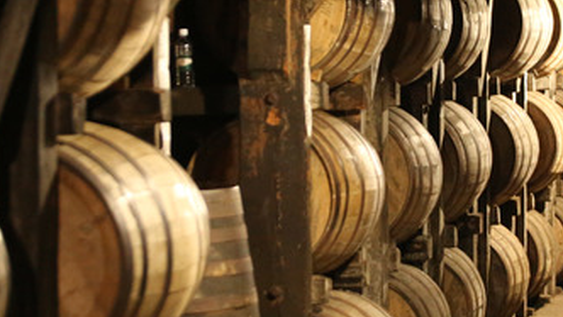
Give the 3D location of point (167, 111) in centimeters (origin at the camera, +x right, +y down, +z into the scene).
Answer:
(-37, -15, 558)

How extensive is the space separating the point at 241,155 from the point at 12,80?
226 centimetres

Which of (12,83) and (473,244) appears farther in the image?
(473,244)

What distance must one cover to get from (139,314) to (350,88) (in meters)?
2.91

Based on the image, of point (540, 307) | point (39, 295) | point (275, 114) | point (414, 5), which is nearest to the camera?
point (39, 295)

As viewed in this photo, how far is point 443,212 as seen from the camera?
946 cm

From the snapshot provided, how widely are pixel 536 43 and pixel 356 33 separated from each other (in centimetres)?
378

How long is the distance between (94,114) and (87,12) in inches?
29.8

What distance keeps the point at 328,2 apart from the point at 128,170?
8.04 ft

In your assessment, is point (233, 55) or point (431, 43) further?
point (431, 43)

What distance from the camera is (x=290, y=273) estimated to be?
6.85 m

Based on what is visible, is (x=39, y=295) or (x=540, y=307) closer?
(x=39, y=295)

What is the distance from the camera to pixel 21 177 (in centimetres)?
469

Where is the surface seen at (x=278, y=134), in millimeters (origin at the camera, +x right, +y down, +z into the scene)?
(-10, -94, 6741)

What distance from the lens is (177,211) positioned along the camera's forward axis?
16.1 feet

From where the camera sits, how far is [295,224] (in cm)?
682

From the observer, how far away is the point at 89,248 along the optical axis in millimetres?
4722

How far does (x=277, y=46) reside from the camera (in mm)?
6656

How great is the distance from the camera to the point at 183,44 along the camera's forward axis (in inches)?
334

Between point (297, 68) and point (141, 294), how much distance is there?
216 centimetres

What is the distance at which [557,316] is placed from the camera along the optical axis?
12144 mm

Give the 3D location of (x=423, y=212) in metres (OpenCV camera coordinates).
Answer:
(0.71, 0.27, 8.55)

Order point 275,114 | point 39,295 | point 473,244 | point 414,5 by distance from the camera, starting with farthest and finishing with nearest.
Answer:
point 473,244 > point 414,5 > point 275,114 > point 39,295
